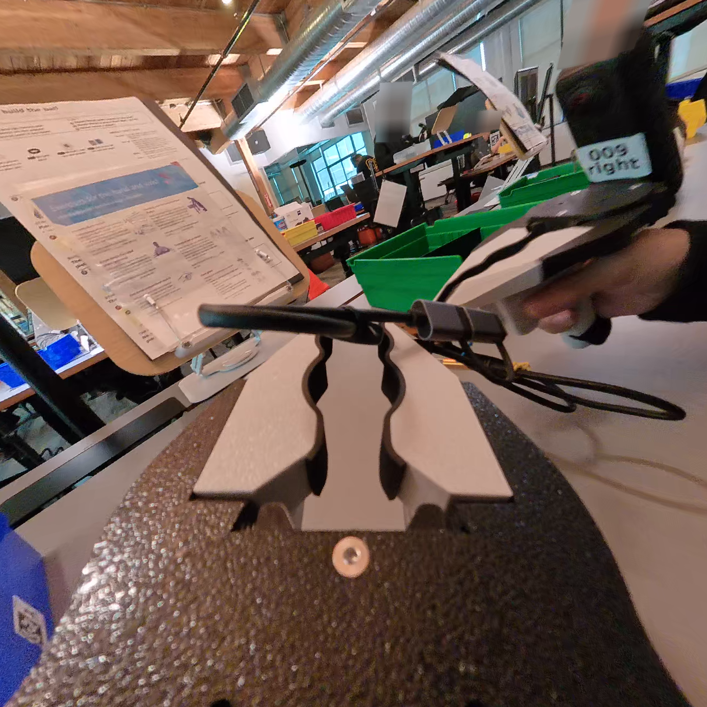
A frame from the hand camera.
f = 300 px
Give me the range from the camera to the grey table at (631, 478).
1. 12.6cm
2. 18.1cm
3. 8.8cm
2.

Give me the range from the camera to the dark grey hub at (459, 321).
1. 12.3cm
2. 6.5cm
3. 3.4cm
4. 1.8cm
1.

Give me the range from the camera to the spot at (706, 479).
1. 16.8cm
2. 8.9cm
1.

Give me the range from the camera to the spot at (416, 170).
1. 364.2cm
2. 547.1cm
1.

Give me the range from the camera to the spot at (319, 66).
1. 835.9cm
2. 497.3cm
2.

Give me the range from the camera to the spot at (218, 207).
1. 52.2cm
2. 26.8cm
1.

